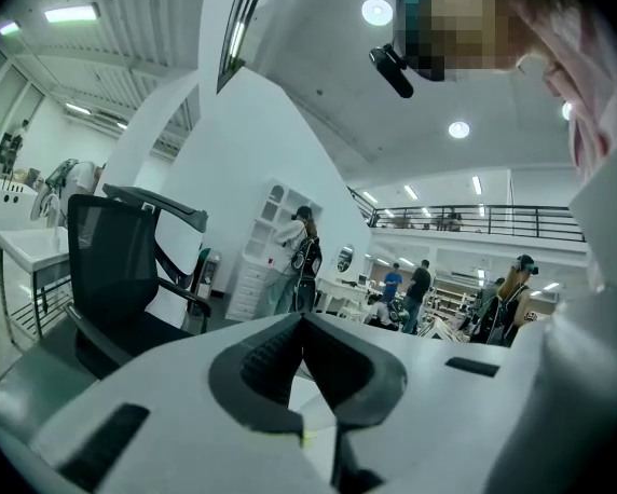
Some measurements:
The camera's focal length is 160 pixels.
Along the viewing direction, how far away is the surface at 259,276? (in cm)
That's 184.0 centimeters.
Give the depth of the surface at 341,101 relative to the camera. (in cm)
407.0 centimeters, roughly.
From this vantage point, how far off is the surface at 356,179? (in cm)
About 673.3 centimeters from the camera.
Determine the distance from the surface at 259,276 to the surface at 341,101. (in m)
~5.745 meters
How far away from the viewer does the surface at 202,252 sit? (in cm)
174.6 centimeters, roughly.
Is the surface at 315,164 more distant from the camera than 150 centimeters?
yep
